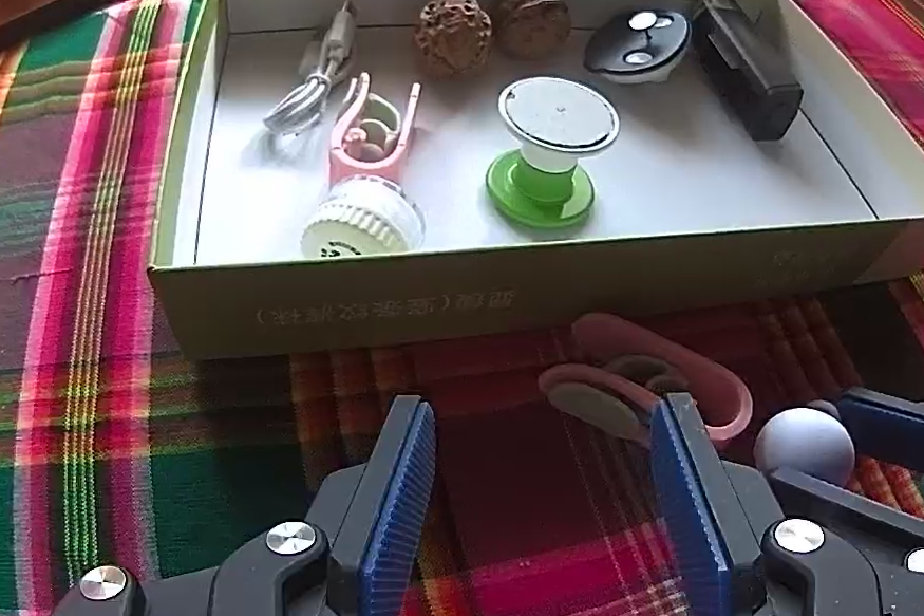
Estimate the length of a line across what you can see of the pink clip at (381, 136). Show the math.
True size ≈ 2.2 cm
Opposite edges: (333, 126), (409, 142)
Size in the image = sqrt((409 - 333)^2 + (142 - 126)^2) = 78 px
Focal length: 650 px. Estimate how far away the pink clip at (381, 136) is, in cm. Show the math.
Depth = focal length * true size / size in the image = 650 * 2.2 / 78 = 18.3 cm
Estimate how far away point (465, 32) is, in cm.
20.7
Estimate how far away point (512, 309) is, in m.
0.152
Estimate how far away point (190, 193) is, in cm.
15.5
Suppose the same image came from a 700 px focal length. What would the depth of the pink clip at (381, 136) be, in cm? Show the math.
Depth = focal length * true size / size in the image = 700 * 2.2 / 78 = 19.7 cm
